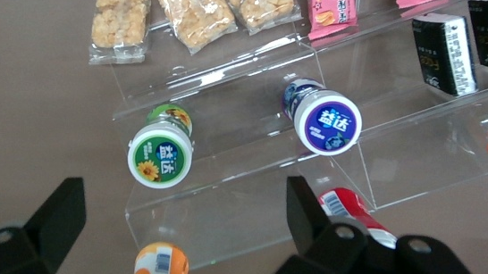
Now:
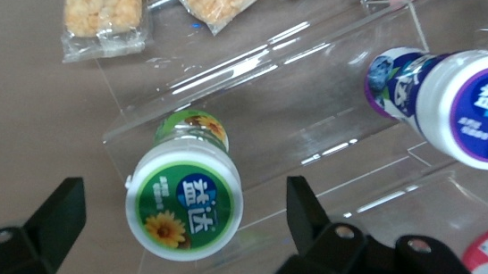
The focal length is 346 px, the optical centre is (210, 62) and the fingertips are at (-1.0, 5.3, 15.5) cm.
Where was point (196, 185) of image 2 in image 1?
[167, 148]
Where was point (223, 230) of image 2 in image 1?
[179, 174]
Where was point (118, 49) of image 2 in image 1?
[126, 58]
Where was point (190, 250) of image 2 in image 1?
[160, 182]
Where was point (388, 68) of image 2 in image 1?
[292, 92]
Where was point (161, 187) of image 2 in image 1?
[148, 148]
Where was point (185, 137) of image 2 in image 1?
[164, 121]
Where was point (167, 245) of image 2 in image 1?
[148, 179]
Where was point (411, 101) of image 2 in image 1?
[293, 114]
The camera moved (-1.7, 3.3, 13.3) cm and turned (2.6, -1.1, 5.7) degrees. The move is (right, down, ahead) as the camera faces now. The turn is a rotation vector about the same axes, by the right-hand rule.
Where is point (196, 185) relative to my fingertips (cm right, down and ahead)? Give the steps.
Same point in image 1: (167, 148)
Lens distortion: small
Without the rotation = (167, 148) rotated by (-2.6, 1.1, -5.7) degrees = (183, 168)
Shift in y = 168 - 185 = -17 px
Pixels from centre = 168 - 62 = 106 px
Depth = (focal length · move down - pixels from centre · move ahead) / shift = (346 · 3.3 - 106 · 13.3) / (-17) = (1141.8 - 1409.8) / (-17) = -268 / (-17) = 15.8 cm
Right of the camera = (x - centre x) · depth / focal length = (196 - 210) · 15.8 / 346 = -0.6 cm
Down from the camera = (y - centre y) · depth / focal length = (185 - 62) · 15.8 / 346 = 5.6 cm
From the fingertips = (right, down, depth) - fingertips = (-0.6, 5.6, 15.8) - (-1.0, 5.3, 15.5) = (0.4, 0.3, 0.3) cm
If I closed now, would that point be between the fingertips? yes
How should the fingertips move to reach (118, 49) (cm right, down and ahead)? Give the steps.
Same point in image 1: (126, 58)
Lens distortion: small
Without the rotation = (126, 58) rotated by (-2.6, 1.1, -5.7) degrees = (134, 82)
Shift in y = 82 - 49 = 33 px
Pixels from centre = 82 - 62 = 20 px
Depth = (focal length · move down - pixels from centre · move ahead) / shift = (346 · 3.3 - 20 · 13.3) / 33 = (1141.8 - 266) / 33 = 875.8 / 33 = 26.5 cm
Right of the camera = (x - centre x) · depth / focal length = (118 - 210) · 26.5 / 346 = -7.0 cm
Down from the camera = (y - centre y) · depth / focal length = (49 - 62) · 26.5 / 346 = -1.0 cm
From the fingertips = (right, down, depth) - fingertips = (-7.0, -1.0, 26.5) - (-1.0, 5.3, 15.5) = (-6.0, -6.3, 11.0) cm
If I closed now, would that point be between the fingertips? no
